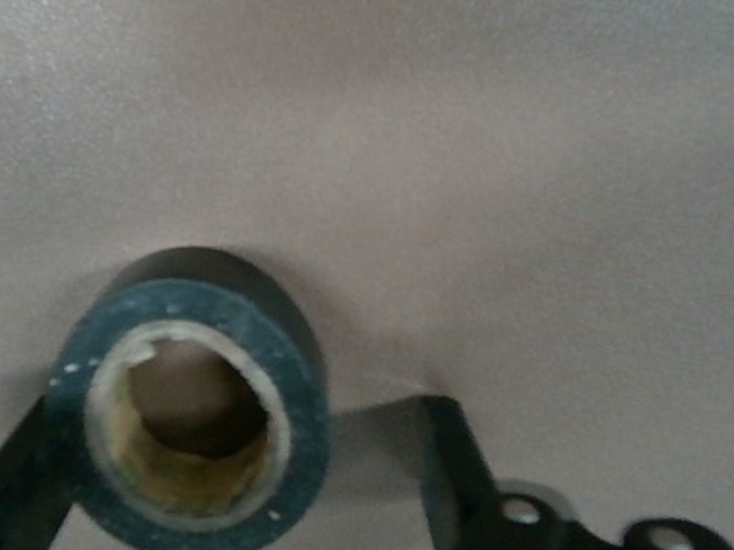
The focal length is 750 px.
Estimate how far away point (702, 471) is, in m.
0.150
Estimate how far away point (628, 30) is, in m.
0.132
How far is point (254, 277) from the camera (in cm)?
13.6
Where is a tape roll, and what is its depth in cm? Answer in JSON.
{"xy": [202, 496], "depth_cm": 13.6}
